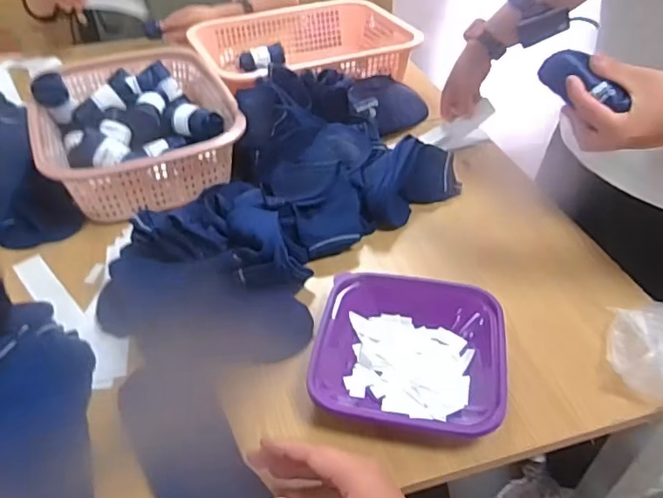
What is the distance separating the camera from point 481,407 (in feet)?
1.728

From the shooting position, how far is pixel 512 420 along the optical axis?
533 millimetres

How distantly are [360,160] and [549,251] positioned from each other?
0.933ft

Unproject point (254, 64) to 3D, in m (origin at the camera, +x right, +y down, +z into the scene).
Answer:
(-0.169, -0.404, 1.207)

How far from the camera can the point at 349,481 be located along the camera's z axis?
0.399 meters

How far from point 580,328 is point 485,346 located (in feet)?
0.439

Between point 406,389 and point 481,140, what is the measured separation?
20.74 inches

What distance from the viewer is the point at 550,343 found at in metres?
0.616

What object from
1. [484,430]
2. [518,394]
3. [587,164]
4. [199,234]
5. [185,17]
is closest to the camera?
[484,430]

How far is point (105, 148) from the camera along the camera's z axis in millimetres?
804

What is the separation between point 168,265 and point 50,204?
268 mm

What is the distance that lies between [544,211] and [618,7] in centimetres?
27.4

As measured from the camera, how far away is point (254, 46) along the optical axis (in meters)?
1.236

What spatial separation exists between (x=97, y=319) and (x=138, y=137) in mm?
363

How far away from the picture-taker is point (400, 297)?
2.082 ft

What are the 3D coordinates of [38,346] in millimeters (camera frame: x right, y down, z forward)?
(-308, 102, 582)

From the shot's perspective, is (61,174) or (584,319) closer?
(584,319)

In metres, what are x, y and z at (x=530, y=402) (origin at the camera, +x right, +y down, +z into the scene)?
(0.200, 0.153, 0.553)

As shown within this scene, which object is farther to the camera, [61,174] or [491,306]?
[61,174]

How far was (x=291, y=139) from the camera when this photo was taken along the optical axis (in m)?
0.845

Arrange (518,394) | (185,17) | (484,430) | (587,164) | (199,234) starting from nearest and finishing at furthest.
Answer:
(484,430) < (518,394) < (199,234) < (587,164) < (185,17)

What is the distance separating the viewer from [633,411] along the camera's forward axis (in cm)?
52.8

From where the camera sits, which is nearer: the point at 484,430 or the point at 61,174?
the point at 484,430
